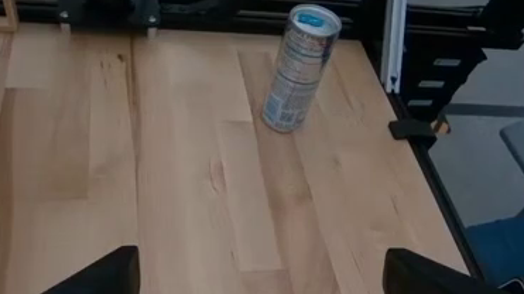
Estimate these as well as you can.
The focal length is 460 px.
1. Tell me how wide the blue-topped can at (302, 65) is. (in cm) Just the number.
5.0
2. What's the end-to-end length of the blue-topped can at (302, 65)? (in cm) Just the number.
14.1
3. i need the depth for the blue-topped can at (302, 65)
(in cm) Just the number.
46.3
